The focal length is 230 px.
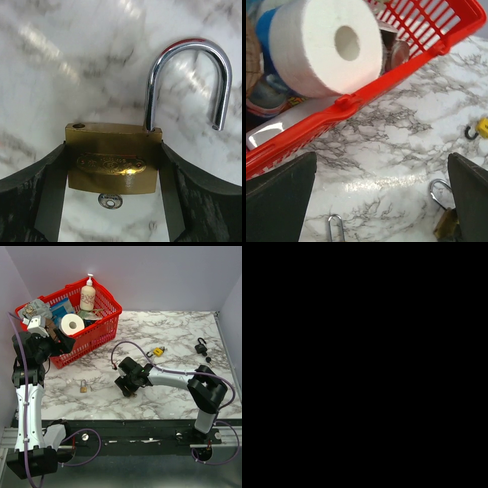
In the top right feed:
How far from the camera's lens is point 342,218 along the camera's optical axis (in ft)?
1.335

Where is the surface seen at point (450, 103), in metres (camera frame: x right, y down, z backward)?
(0.219, -0.046, -0.594)

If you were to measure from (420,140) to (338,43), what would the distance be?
33.3cm

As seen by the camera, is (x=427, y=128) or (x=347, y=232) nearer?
(x=347, y=232)

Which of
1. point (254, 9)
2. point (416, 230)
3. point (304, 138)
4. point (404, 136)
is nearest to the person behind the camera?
point (304, 138)

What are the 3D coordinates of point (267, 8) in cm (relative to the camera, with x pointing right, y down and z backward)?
(-11.8, -13.4, -29.5)

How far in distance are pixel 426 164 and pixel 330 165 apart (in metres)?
0.208

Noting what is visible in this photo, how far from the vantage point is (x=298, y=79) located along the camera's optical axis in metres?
0.246

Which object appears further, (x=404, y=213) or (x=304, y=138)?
(x=404, y=213)

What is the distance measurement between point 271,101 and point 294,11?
4.65 inches

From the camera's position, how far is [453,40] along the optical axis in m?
0.301

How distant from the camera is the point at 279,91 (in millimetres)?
301

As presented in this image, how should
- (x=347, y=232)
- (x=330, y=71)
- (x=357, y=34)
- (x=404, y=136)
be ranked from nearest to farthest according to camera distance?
(x=330, y=71) → (x=357, y=34) → (x=347, y=232) → (x=404, y=136)

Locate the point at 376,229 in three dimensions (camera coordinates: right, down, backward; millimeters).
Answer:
(17, 198, -418)

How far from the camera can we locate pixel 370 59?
271 mm

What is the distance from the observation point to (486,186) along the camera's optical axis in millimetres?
85

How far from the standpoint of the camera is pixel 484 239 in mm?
86

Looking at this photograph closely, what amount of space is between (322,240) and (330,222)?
0.029m

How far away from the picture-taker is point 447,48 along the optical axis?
0.952 feet

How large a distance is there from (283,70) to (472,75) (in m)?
0.582

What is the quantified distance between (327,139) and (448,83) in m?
0.365

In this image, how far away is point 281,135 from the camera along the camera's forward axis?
0.606 ft

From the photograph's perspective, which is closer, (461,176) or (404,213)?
(461,176)
